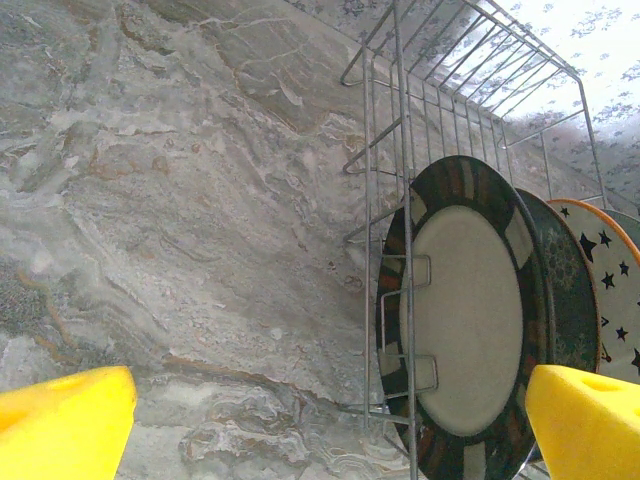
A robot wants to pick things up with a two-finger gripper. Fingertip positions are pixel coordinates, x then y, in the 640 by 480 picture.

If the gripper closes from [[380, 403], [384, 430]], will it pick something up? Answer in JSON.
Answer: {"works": true}

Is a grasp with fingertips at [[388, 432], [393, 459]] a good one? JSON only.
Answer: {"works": false, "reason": "misses"}

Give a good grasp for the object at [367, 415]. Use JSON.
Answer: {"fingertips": [[332, 354], [380, 346]]}

